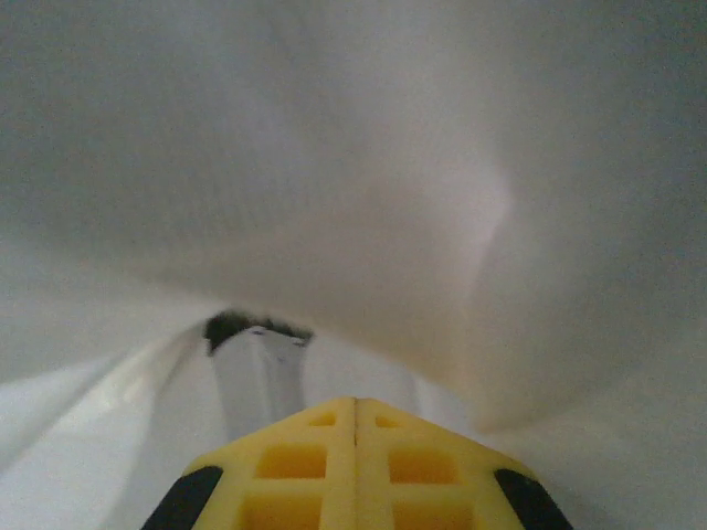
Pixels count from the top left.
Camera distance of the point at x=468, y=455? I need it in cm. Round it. 7 centimeters.
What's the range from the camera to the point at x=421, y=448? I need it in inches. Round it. 3 inches.
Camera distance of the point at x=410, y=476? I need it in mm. 72 millimeters.
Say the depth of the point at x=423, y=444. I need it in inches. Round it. 3 inches.
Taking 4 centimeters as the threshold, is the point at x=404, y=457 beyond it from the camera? Yes.
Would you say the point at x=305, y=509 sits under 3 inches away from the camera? Yes.
